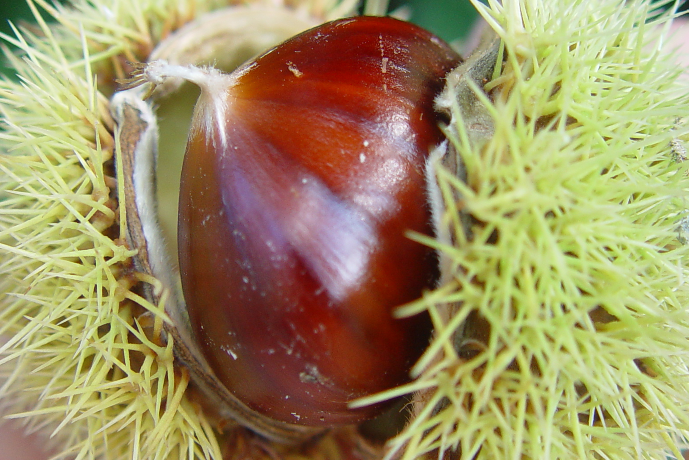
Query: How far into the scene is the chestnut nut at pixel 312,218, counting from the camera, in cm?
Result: ~6.6 cm.
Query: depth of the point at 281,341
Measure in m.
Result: ~0.068 m.
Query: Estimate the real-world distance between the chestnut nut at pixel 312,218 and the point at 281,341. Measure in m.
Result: ~0.009 m.
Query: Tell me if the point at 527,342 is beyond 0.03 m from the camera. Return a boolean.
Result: True
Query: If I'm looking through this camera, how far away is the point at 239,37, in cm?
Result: ~8.6 cm.
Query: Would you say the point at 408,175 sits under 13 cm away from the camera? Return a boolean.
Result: True
